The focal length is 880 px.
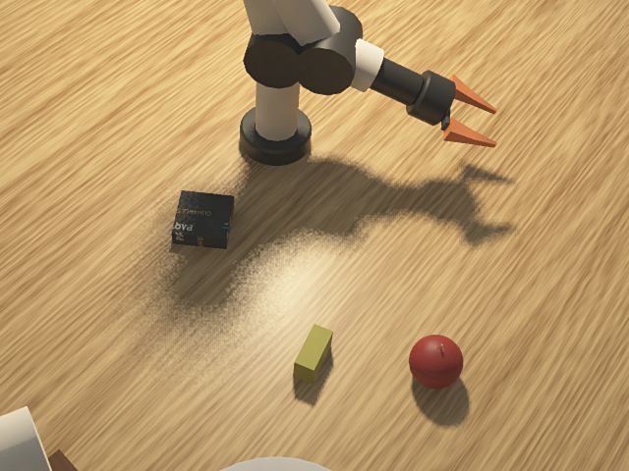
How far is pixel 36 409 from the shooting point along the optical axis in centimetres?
109.1

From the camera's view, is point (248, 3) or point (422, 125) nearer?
point (248, 3)

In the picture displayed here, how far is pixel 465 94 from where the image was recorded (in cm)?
129.9

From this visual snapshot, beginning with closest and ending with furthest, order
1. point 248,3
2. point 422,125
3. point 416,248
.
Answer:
point 248,3 < point 416,248 < point 422,125

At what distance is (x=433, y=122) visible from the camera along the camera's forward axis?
1.257 meters

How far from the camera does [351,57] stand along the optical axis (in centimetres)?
119.1

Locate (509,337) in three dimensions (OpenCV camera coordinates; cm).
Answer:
(26.5, 13.8, 120.1)

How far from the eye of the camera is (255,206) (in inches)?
51.60

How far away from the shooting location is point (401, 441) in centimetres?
109.7

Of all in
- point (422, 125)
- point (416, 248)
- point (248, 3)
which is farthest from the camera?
point (422, 125)

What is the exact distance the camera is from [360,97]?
1468 mm

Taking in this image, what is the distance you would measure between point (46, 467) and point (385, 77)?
0.804 metres

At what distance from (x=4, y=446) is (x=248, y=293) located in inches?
26.25

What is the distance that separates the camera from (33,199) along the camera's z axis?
1291 millimetres

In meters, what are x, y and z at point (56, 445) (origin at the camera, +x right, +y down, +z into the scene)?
(-0.311, 0.254, 1.064)

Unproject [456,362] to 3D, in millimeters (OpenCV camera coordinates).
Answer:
(178, 160, 1107)

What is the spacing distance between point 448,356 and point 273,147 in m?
0.435

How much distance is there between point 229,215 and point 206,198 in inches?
1.78

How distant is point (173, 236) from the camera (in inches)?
49.02

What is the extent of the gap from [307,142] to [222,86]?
0.203 meters

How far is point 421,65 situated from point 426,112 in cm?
30.9
